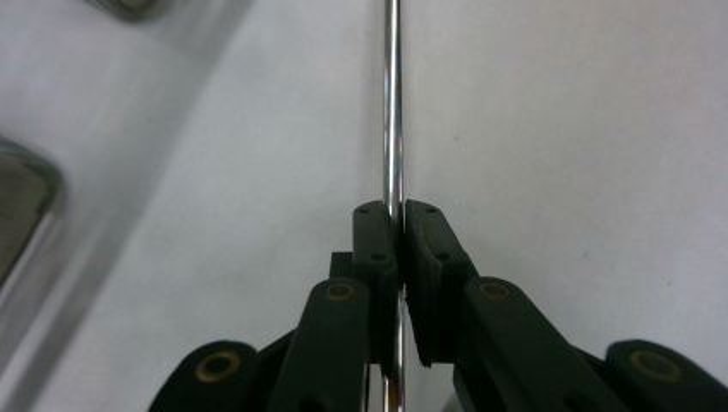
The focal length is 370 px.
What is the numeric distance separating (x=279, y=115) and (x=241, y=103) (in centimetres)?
1.2

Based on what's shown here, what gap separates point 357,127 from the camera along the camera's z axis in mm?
119

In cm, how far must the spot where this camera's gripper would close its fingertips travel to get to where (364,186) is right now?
1.7

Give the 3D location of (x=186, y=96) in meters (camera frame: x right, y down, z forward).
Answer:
(-0.056, -0.035, 0.117)

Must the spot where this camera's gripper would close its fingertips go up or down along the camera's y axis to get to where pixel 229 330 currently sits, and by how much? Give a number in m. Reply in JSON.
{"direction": "down", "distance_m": 0.031}

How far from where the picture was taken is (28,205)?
10.4 centimetres

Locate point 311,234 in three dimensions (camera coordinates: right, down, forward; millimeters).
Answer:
(-16, 9, 118)

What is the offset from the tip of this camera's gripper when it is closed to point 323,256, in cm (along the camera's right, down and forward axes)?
(-2.2, 0.8, 0.4)

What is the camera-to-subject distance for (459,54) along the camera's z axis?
12.0 centimetres

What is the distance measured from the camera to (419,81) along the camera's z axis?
119 mm

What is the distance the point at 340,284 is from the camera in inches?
2.71

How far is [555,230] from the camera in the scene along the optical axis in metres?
0.120

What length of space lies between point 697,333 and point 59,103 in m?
0.217

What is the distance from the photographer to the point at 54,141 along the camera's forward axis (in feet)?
0.377

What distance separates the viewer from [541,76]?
12.1cm

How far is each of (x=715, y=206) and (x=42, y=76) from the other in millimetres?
219

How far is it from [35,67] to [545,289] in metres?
0.175

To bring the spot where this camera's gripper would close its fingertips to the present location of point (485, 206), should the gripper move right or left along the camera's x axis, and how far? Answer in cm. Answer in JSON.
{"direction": "right", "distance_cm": 2.9}

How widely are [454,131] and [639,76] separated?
6.5 centimetres

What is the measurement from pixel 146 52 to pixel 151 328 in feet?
0.285

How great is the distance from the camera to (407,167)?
4.66 inches

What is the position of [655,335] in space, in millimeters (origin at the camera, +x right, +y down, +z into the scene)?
(95, 42, 120)
